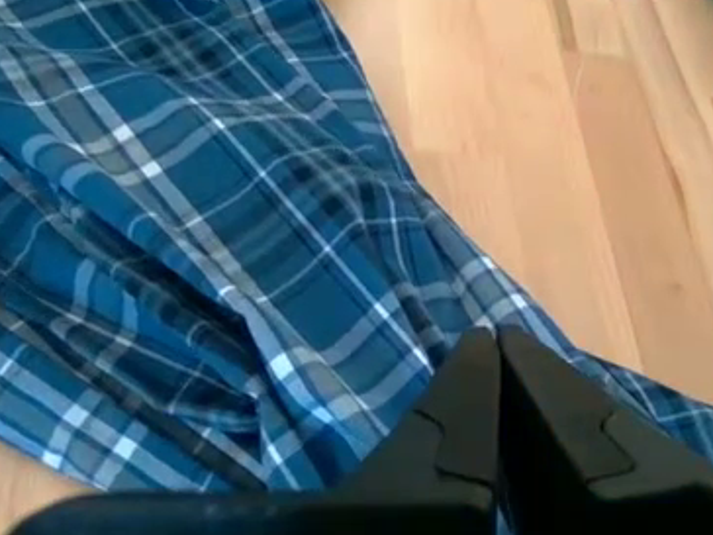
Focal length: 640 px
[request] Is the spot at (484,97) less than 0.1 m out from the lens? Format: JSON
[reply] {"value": false}
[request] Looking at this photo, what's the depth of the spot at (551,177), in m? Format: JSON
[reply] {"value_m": 0.31}
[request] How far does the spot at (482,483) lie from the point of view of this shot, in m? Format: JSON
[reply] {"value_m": 0.06}
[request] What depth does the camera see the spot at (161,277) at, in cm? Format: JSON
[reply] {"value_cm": 24}
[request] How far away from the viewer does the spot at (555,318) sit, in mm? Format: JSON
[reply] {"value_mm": 271}
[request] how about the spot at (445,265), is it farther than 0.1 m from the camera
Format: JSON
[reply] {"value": true}
